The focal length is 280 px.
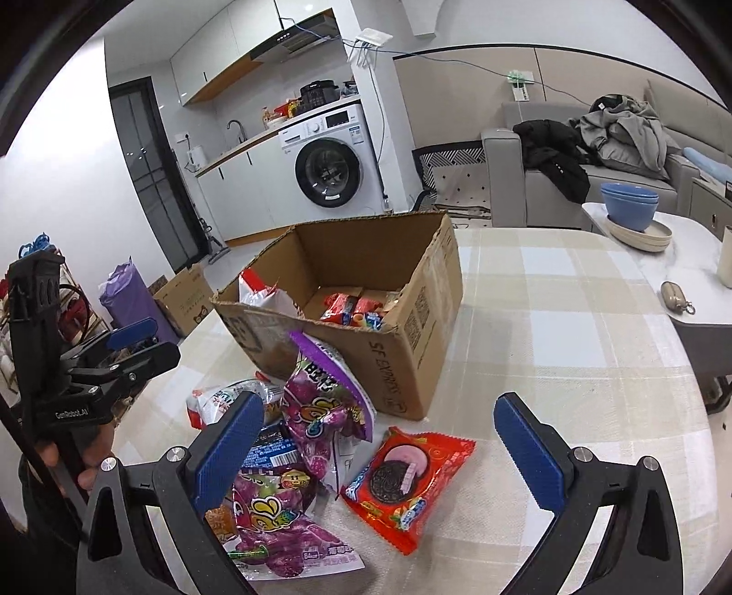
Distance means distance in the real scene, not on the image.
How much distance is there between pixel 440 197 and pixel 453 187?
0.166 m

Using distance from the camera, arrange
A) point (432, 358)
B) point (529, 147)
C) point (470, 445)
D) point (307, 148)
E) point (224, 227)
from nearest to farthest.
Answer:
point (470, 445)
point (432, 358)
point (529, 147)
point (307, 148)
point (224, 227)

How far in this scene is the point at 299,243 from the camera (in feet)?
1.209

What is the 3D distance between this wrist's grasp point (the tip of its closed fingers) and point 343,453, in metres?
0.077

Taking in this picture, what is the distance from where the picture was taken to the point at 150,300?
4.079ft

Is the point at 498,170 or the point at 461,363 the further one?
the point at 498,170

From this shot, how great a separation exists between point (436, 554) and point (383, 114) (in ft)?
7.917

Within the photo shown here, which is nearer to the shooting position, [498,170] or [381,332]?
[381,332]

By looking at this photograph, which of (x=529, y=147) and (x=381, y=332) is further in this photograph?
(x=529, y=147)

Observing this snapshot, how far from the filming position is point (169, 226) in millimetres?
2267

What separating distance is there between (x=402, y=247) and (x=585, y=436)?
10.68 inches

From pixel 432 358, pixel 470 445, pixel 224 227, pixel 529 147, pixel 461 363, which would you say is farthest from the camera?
pixel 224 227

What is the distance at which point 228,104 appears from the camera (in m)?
2.235

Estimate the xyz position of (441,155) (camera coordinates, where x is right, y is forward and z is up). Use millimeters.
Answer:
(612, 2383, 1581)

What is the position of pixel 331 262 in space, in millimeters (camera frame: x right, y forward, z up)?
(-66, 377, 75)

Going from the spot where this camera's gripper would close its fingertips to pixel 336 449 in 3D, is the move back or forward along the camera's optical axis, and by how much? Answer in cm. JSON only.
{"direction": "forward", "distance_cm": 4.3}

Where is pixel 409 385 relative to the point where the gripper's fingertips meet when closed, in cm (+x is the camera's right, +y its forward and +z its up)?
(2.0, 6.1, -1.1)

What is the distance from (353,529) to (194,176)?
3512mm

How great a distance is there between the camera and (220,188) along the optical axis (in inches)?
99.30

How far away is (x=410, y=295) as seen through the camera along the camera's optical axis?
17.9 centimetres

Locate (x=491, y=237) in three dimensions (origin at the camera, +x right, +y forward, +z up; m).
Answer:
(0.197, 0.453, 0.139)

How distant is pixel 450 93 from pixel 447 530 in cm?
293.8

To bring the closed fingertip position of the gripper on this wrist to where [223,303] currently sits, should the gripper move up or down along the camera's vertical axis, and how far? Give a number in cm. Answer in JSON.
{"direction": "up", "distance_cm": 4.9}

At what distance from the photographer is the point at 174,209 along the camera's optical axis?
2.270 metres

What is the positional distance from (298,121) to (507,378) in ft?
8.547

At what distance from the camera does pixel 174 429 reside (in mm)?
265

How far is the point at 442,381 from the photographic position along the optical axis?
252 mm
